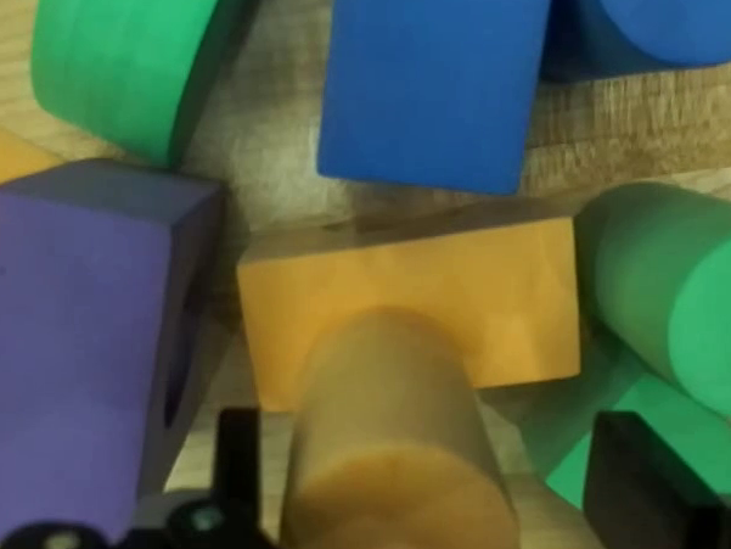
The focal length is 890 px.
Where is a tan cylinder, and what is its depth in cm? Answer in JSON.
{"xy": [395, 459], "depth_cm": 13.5}
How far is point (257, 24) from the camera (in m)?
0.23
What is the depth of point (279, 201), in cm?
23.7
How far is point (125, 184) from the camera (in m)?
0.20
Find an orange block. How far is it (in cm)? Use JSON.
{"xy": [499, 301], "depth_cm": 19.9}
